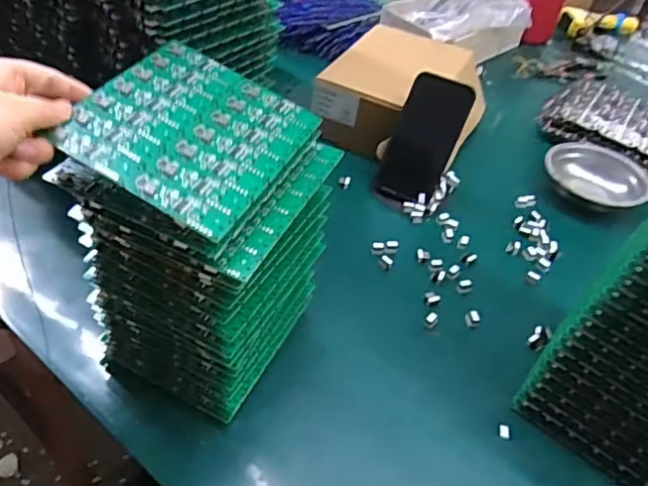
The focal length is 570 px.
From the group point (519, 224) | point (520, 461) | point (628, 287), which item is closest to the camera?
point (628, 287)

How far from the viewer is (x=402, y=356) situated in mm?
543

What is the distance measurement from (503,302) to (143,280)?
0.384 meters

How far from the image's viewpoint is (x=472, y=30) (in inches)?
36.72

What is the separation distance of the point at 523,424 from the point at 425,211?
10.70 inches

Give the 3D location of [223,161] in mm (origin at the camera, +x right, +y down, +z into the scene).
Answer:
(-67, -55, 376)

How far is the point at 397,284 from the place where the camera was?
24.04 inches

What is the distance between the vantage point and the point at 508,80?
98.1 centimetres

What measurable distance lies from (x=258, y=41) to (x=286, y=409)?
37.1 cm

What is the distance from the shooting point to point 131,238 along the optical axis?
0.377m

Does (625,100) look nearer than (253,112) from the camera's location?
No

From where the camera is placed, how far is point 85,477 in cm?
101.7

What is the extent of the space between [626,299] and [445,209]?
28.7 centimetres

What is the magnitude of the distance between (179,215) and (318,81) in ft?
1.497

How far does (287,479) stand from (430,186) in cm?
39.2

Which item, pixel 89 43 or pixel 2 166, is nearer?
pixel 2 166

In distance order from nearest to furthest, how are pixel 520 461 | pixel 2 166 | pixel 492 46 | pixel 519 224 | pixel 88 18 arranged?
1. pixel 2 166
2. pixel 520 461
3. pixel 88 18
4. pixel 519 224
5. pixel 492 46

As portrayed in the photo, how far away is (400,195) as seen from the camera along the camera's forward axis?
2.318ft

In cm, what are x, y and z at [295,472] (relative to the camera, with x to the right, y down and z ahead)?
(-2.3, 18.2, 45.1)

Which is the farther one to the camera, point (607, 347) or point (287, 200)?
point (607, 347)

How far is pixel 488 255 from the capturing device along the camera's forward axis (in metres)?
0.662

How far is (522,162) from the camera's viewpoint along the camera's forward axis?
814mm

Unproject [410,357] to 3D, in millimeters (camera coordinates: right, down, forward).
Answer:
(80, 108, 544)
